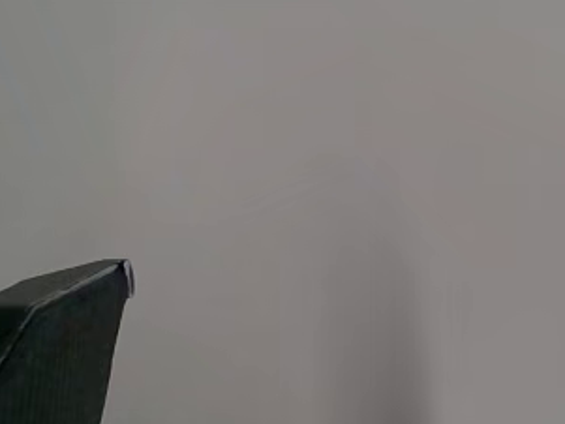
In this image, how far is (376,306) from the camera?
0.171m

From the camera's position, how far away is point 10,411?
0.067m

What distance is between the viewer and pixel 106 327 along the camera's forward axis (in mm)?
94

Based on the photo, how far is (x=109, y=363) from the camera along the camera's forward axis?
0.097 meters

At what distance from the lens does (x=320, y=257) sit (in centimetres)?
17.6

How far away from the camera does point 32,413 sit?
0.072 meters

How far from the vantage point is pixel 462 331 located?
0.170m

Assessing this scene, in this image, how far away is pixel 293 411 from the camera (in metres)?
0.151

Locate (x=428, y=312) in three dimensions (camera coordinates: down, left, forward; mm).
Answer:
(24, -35, 172)

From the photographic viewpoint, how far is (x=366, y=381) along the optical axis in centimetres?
15.9
